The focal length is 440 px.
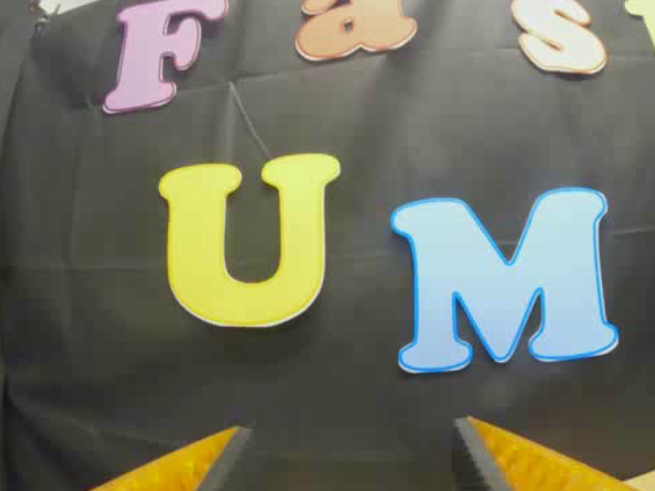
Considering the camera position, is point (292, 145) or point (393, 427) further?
point (292, 145)

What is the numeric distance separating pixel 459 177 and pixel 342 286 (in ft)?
1.05

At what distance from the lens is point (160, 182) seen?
3.082 ft

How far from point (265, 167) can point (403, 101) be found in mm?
330

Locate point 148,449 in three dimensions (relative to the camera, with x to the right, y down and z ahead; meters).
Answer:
(-0.390, 0.499, 0.783)

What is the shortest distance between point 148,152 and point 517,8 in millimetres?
989

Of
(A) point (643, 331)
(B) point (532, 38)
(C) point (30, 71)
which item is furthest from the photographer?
(C) point (30, 71)

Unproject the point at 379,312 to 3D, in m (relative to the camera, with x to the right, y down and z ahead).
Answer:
(0.091, 0.137, 0.761)

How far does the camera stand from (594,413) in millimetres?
667

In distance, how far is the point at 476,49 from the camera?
830mm

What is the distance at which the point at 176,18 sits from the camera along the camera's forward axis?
1.10 meters

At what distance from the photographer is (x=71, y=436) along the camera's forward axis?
82.3 cm

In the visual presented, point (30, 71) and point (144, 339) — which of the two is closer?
point (144, 339)

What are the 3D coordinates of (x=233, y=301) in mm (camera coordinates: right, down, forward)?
(-183, 125, 824)

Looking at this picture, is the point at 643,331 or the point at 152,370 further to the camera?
the point at 152,370

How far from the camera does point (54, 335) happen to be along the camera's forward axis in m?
0.89

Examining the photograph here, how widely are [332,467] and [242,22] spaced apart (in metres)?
1.23

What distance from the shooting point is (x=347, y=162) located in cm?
85.6

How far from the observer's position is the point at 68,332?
2.901 feet

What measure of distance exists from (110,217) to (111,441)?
593 millimetres

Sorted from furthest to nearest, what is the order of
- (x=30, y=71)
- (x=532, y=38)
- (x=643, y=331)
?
(x=30, y=71), (x=532, y=38), (x=643, y=331)

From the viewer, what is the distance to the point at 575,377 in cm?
67.5

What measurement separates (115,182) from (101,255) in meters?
0.21
